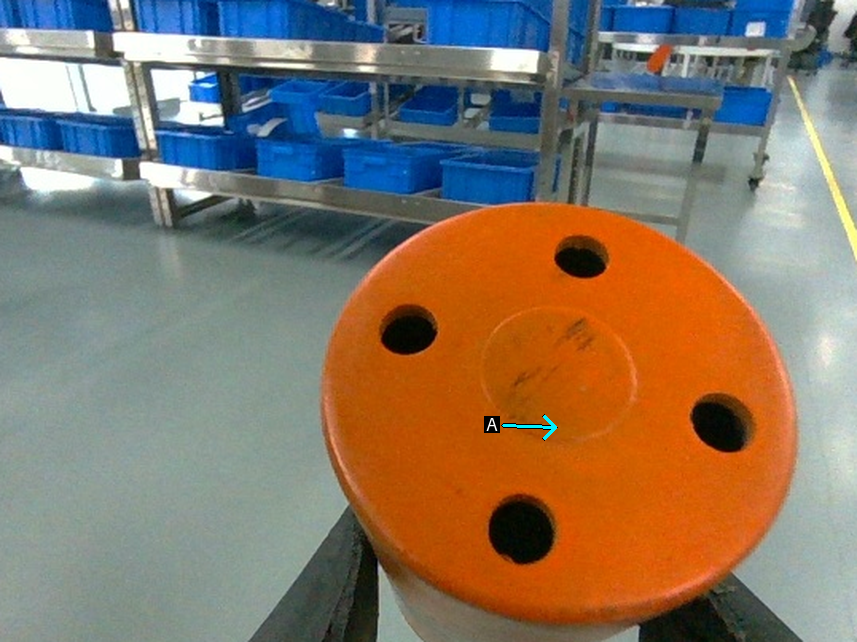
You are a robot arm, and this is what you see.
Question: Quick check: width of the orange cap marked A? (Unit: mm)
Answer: The breadth of the orange cap marked A is about 48 mm.

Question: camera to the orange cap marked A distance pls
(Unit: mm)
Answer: The range from the camera to the orange cap marked A is 62 mm.

